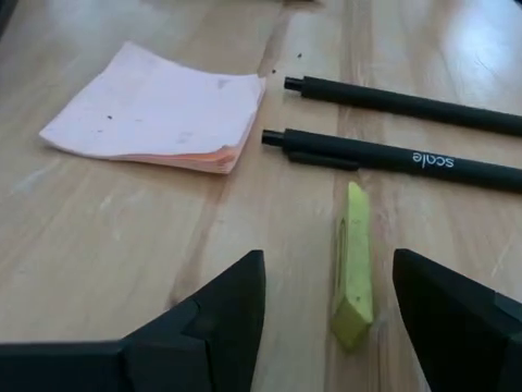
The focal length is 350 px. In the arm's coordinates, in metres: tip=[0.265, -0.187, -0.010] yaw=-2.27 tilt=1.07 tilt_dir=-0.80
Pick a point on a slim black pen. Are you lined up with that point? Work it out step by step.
Slim black pen: at (311, 148)
Spot straight below the gripper: (321, 271)
Error right in the image ≈ -0.002 m
Error up in the image ≈ 0.056 m
Image right, in the arm's axes = (cos(yaw), sin(yaw)) = (cos(-2.27), sin(-2.27)) = (-0.644, -0.765)
Image up, in the arm's axes = (-sin(yaw), cos(yaw)) = (0.765, -0.644)
Move = error right · image right + error up · image up = -0.002 · (-0.644, -0.765) + 0.056 · (0.765, -0.644) = (0.044, -0.035) m
Target = tip + move = (0.265, -0.187) + (0.044, -0.035) = (0.309, -0.222) m
Length of the move = √(0.044² + (-0.035)²) = 0.056 m
Lined up (within 0.02 m)? 0.056 ≥ 0.02, so no
